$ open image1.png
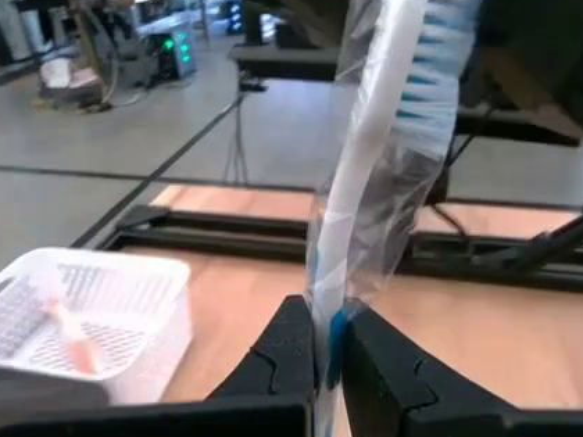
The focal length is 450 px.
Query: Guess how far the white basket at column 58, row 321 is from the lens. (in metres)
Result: 0.49
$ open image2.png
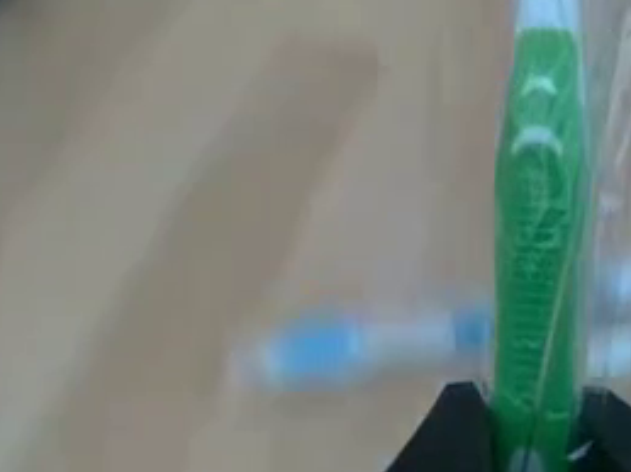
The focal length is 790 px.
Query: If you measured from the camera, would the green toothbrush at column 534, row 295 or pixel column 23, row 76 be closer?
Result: green toothbrush at column 534, row 295
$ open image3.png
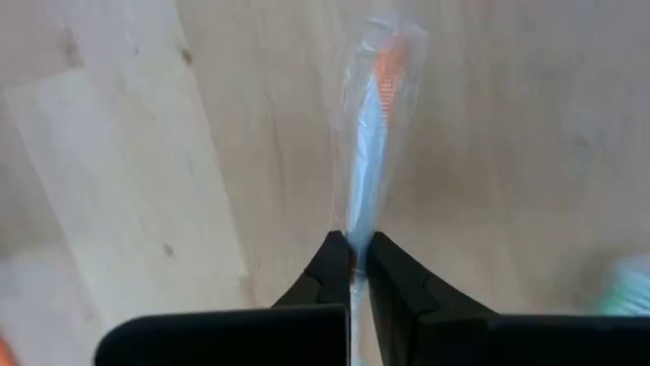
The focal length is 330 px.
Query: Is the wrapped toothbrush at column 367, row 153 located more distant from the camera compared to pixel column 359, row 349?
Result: No
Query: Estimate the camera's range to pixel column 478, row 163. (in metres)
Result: 0.11
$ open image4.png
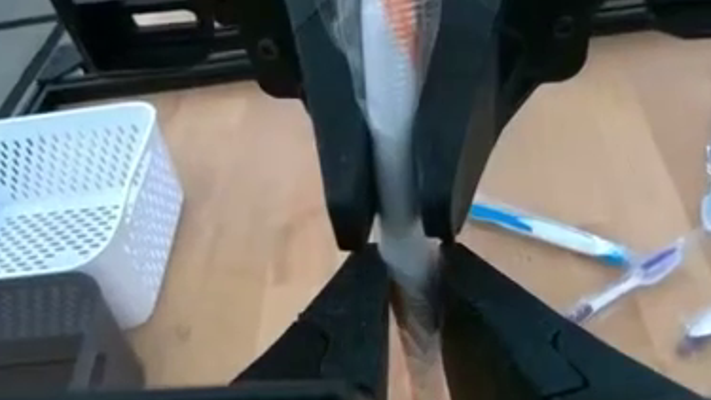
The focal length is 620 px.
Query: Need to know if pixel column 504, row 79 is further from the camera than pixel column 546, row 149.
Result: No
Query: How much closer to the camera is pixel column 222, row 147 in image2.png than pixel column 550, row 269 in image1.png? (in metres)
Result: 0.18
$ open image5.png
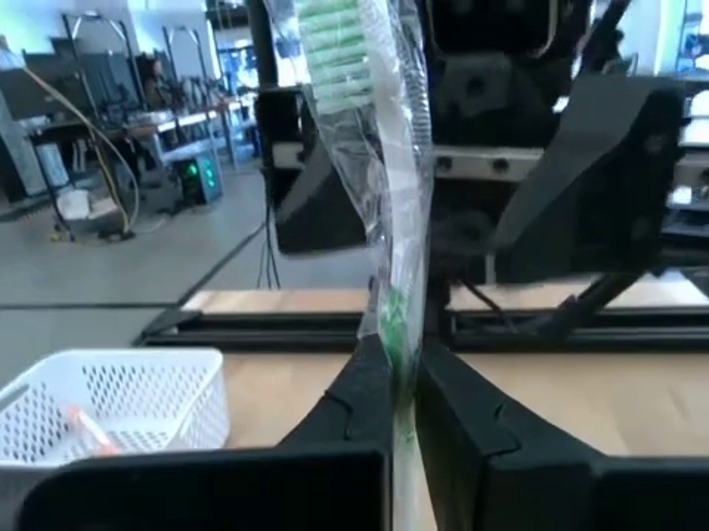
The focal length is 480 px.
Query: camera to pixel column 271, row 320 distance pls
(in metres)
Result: 0.64
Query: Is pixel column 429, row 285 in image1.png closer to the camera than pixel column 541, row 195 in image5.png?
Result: No
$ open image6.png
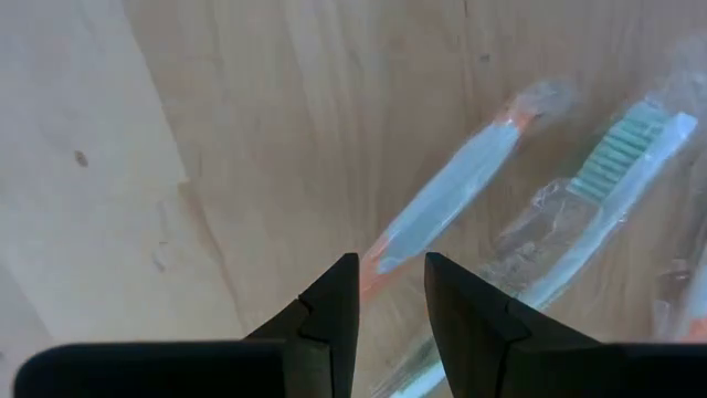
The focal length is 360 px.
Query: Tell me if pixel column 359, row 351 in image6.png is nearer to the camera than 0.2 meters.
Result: Yes
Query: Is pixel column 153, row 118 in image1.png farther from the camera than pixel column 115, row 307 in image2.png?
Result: Yes
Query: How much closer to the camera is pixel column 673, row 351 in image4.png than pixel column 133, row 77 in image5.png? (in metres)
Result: 4.37
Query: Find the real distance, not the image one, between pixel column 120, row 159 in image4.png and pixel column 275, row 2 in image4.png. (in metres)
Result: 0.39
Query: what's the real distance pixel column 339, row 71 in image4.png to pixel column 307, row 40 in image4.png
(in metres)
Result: 0.01
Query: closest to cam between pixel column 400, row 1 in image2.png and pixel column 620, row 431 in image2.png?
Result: pixel column 620, row 431 in image2.png
